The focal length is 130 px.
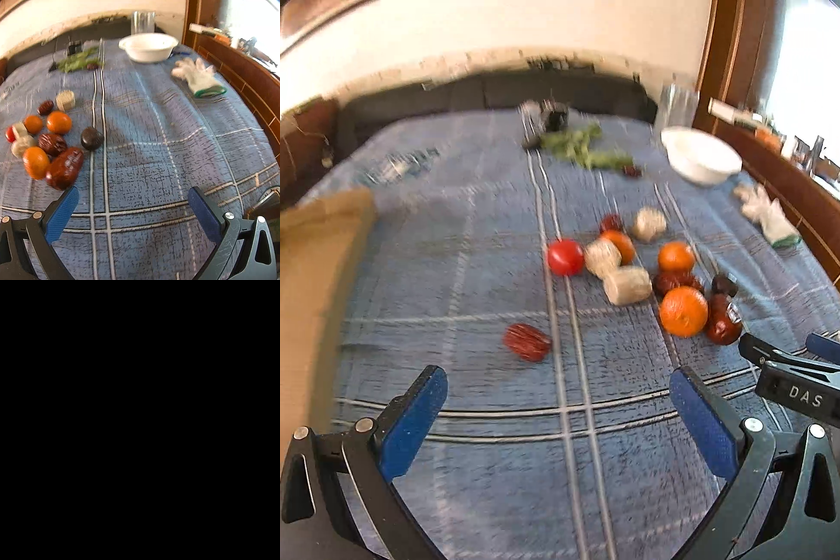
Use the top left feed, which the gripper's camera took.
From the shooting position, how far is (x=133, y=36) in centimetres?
30.0

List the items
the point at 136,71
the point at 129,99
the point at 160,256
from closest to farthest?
the point at 160,256 → the point at 129,99 → the point at 136,71

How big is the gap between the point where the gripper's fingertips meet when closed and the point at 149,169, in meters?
0.02

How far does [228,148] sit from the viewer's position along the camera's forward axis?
0.14m

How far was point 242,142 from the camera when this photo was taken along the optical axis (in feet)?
0.48

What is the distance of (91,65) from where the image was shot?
26.5 centimetres

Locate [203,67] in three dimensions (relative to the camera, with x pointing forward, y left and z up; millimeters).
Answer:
(254, -153, 174)

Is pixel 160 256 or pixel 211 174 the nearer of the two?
pixel 160 256

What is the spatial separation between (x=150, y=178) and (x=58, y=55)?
0.65 metres

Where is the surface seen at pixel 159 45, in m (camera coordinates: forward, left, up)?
(0.308, -0.059, 0.275)

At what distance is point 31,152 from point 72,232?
8.9cm

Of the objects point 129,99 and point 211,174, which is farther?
point 129,99

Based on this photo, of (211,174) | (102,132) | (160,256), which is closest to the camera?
(160,256)

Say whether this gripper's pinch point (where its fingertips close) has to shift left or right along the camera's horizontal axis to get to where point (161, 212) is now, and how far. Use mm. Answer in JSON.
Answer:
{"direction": "right", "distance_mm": 25}

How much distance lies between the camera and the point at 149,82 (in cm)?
22.2

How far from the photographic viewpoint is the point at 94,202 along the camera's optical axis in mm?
106

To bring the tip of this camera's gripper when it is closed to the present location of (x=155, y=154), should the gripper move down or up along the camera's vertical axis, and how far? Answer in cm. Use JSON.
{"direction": "up", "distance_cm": 3.0}

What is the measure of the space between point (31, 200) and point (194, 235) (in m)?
0.17

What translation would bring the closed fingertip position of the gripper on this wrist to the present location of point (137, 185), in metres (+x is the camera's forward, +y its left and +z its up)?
(-0.009, -0.003, 0.003)

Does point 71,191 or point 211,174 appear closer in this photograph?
point 71,191

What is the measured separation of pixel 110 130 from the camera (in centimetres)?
15.6

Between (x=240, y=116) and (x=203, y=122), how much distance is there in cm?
10.0

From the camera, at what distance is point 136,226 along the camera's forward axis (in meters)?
0.09

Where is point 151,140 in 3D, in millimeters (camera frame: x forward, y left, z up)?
(149, -13, -1)

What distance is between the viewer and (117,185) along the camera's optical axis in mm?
117

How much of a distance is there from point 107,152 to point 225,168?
0.12 metres
